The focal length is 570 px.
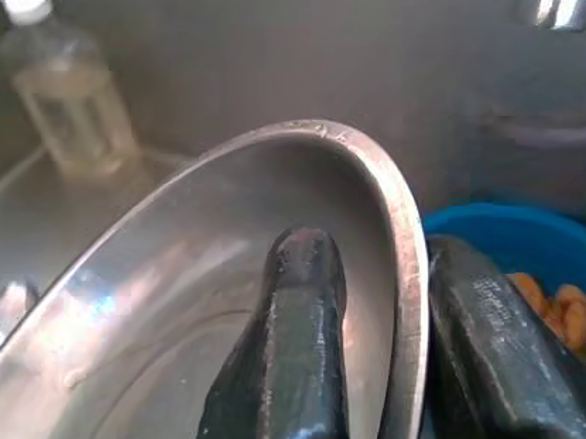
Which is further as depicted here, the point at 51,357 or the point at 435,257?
the point at 51,357

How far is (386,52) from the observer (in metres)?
0.36

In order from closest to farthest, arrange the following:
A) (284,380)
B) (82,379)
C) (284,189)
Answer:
(284,380) < (284,189) < (82,379)

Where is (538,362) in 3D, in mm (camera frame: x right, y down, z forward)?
(28, 16, 63)

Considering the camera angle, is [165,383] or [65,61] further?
[65,61]

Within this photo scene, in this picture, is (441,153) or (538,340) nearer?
(538,340)

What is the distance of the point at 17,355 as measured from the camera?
0.21 meters

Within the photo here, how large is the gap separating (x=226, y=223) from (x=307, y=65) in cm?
23.0

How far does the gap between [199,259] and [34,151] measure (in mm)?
406

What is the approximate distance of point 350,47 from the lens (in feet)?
1.21

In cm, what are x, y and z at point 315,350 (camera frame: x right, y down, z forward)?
(0.3, 1.5, 6.6)

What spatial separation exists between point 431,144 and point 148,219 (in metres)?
0.24

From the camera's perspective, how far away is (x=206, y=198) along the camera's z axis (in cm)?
19.9

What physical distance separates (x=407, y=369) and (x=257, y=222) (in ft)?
0.39

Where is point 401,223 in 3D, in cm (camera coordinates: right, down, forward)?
(1.8, 0.1, 9.5)

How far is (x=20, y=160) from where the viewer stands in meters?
0.53

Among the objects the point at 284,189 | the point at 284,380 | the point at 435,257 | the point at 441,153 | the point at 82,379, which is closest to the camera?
the point at 284,380

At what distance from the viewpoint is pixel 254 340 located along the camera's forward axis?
68mm

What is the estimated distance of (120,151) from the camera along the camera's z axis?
1.656ft

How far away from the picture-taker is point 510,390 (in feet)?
0.20

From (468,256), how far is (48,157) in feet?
1.75

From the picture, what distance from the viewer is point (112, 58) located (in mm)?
479
